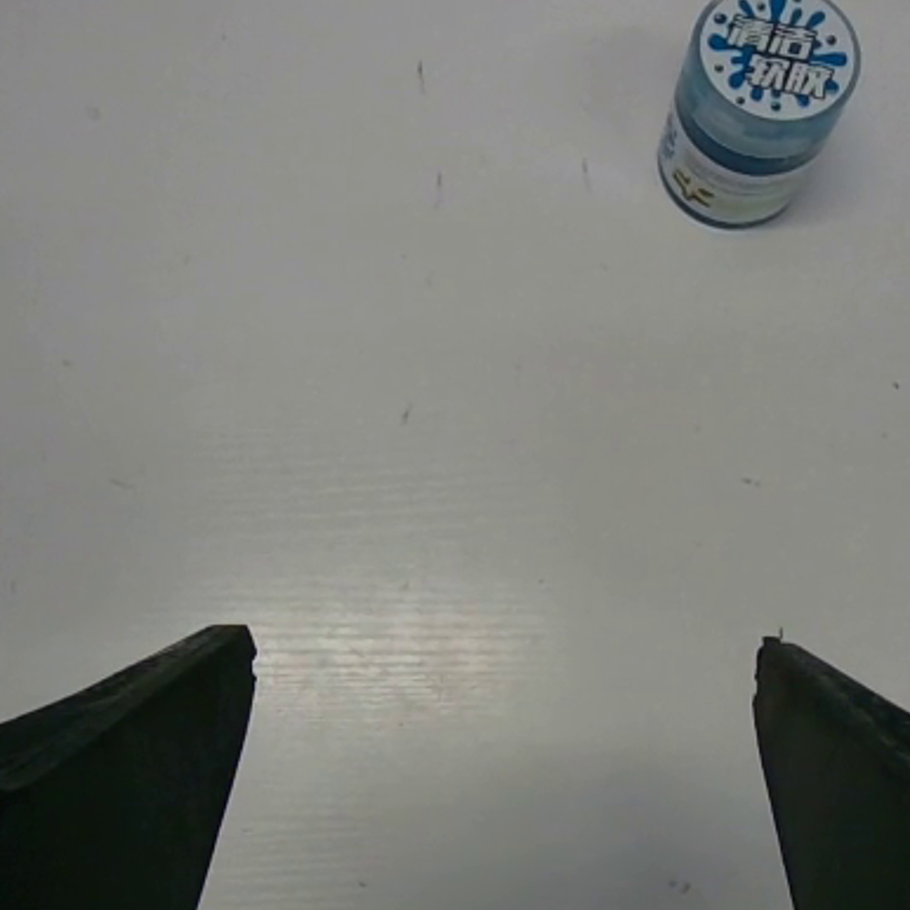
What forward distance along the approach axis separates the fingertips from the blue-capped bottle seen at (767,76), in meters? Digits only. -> 0.266
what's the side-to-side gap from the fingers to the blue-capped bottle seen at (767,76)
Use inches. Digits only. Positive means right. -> 3.5
